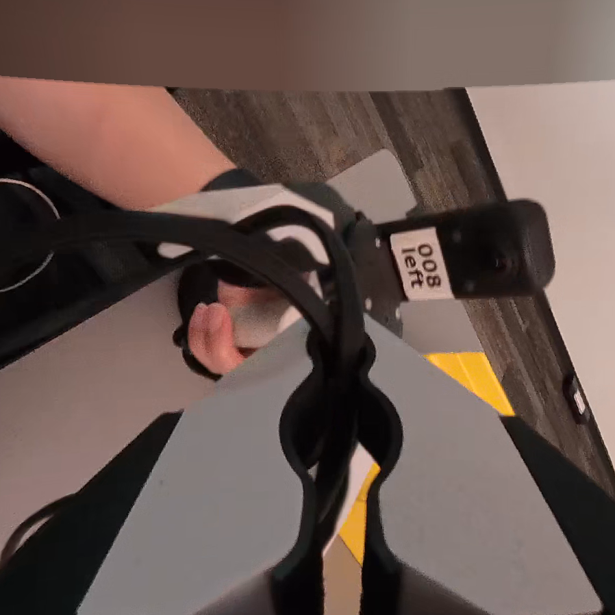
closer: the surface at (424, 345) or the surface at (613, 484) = surface at (424, 345)
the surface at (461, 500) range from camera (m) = 0.075
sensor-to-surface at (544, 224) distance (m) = 0.251
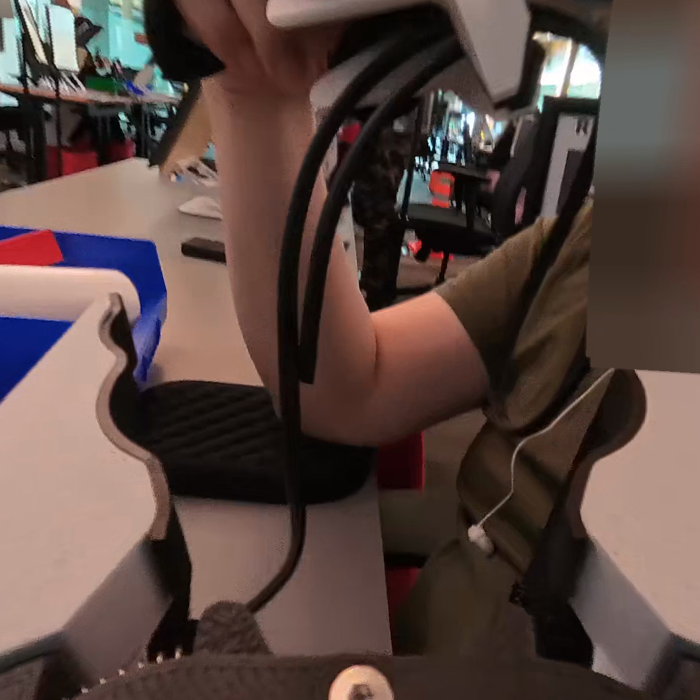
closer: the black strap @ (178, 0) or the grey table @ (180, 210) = black strap
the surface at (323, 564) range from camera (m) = 0.322
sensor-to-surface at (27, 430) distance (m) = 0.089
